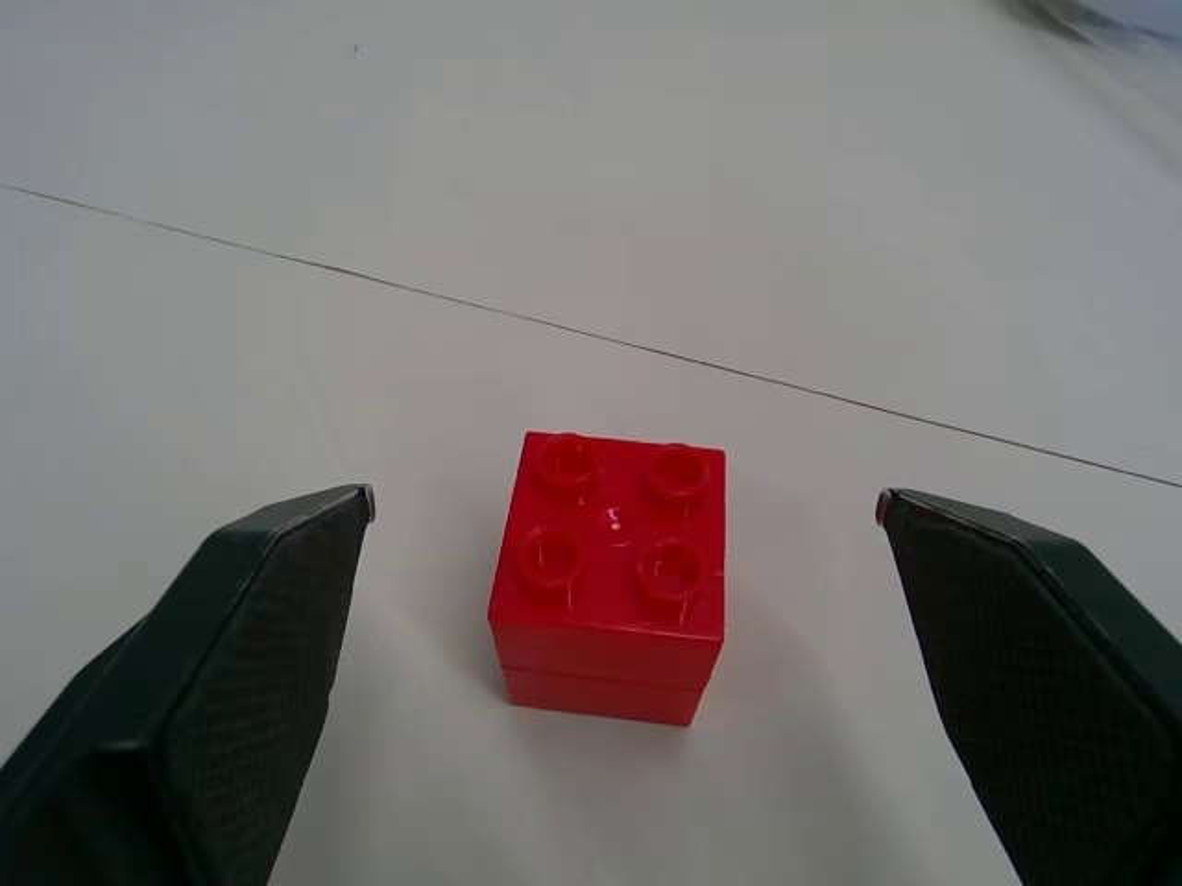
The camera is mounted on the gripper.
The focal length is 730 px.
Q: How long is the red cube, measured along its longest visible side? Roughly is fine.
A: 5 centimeters.
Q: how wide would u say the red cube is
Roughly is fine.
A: 3 centimeters.
